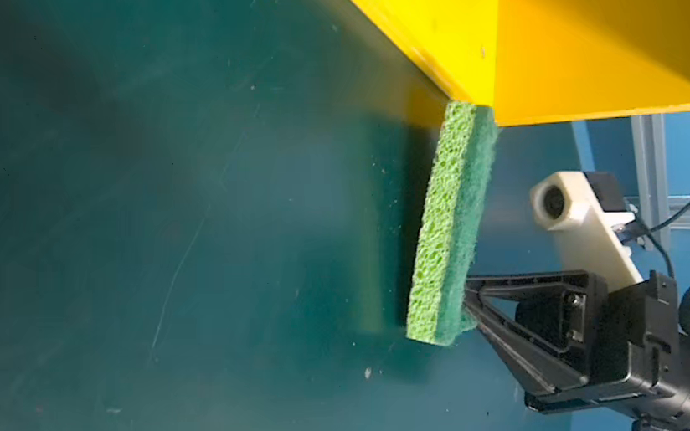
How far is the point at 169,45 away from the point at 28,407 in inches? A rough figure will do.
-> 4 in
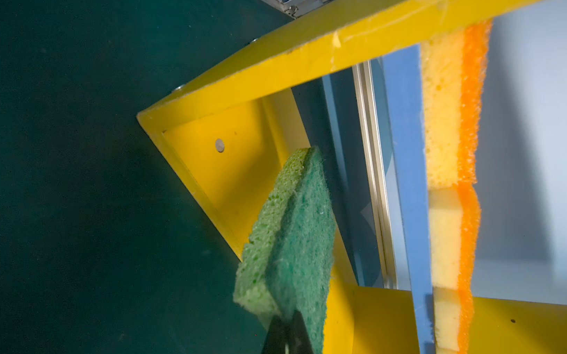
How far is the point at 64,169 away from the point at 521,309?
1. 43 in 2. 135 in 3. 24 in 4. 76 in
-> 3
